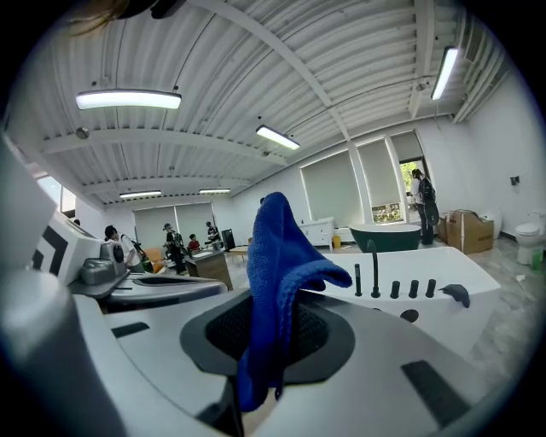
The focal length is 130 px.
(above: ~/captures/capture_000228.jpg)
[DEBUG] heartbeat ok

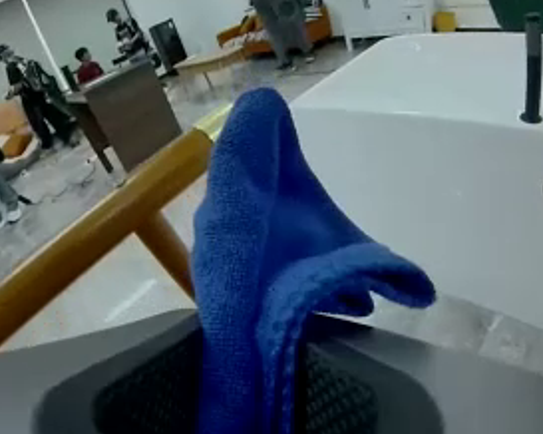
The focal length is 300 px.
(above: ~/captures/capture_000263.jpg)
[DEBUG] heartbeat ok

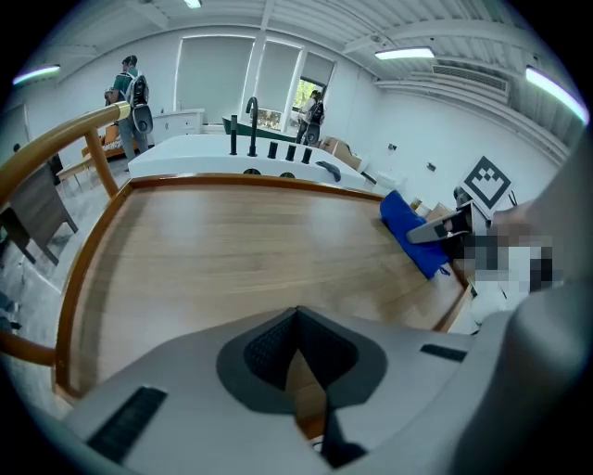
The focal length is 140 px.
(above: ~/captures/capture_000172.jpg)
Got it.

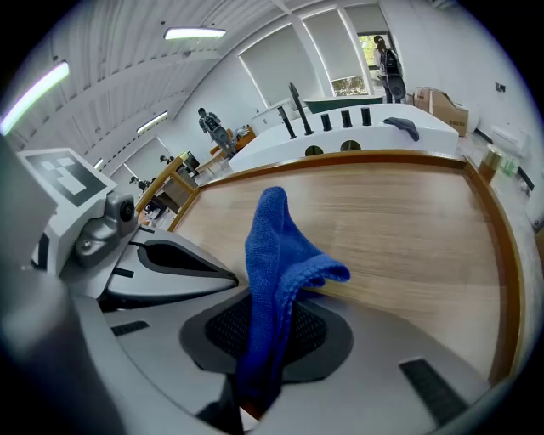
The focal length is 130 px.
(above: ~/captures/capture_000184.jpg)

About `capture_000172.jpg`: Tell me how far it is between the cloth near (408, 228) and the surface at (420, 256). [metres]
They're about 0.05m apart.

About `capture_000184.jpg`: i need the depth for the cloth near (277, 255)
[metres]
Its depth is about 0.10m.

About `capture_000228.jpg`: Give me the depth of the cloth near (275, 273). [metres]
Estimated at 0.09m.

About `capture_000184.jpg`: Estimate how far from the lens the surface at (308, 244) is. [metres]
Estimated at 0.11m.

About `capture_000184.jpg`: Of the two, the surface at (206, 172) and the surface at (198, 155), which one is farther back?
The surface at (198, 155) is further.

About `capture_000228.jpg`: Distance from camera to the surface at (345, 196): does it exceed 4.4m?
No

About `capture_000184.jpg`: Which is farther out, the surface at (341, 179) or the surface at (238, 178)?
That's the surface at (238, 178).

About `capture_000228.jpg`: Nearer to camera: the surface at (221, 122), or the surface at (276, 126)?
That would be the surface at (221, 122).

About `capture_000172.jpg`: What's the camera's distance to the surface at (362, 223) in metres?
I'd say 0.23m.

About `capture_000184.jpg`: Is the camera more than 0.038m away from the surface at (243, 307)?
Yes

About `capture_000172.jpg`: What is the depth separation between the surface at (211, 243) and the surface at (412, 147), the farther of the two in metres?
2.11m.

